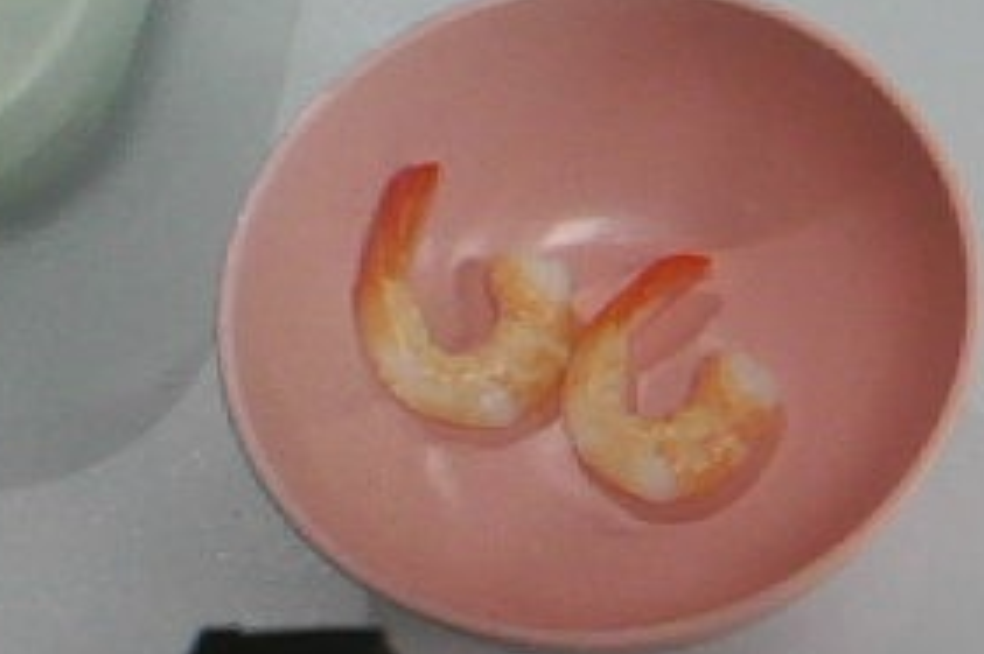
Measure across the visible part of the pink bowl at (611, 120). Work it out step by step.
Actual span ≈ 13.2 cm
Opposite edges: (222, 314), (975, 314)
Span in the image = 975 − 222 = 753 px
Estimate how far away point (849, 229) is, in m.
0.340
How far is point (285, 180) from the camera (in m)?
0.320
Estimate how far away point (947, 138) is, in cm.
39.0
